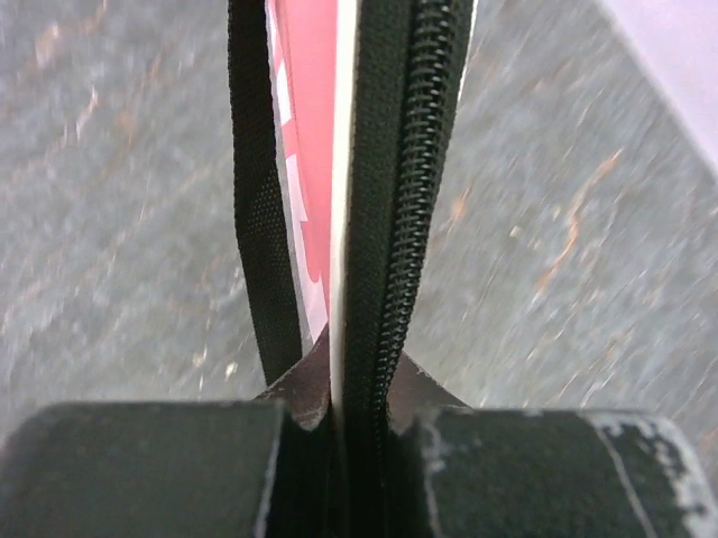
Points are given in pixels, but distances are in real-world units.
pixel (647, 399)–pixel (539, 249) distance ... 16.6 cm.
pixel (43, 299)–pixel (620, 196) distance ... 49.9 cm.
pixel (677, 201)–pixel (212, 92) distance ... 44.9 cm.
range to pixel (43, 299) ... 31.4 cm.
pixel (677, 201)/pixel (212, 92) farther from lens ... Pixel (677, 201).
